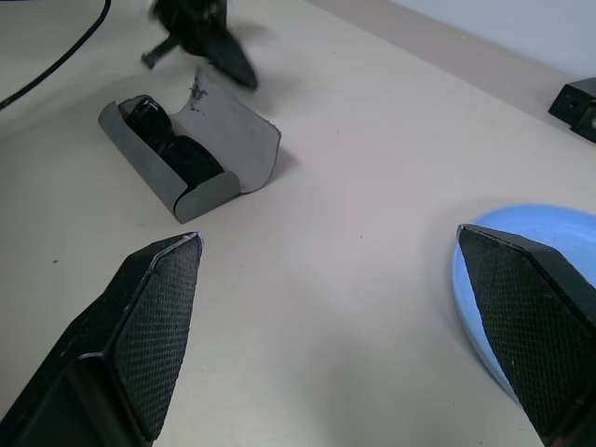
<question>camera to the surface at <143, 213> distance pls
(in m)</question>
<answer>0.281 metres</answer>
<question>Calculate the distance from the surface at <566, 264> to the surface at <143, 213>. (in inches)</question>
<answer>10.6 inches</answer>
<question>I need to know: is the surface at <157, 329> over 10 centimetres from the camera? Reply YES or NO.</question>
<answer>NO</answer>
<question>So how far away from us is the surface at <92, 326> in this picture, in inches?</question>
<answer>2.3 inches</answer>
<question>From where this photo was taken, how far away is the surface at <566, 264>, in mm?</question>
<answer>71 millimetres</answer>
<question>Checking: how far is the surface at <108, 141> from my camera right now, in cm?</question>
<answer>34.3 centimetres</answer>
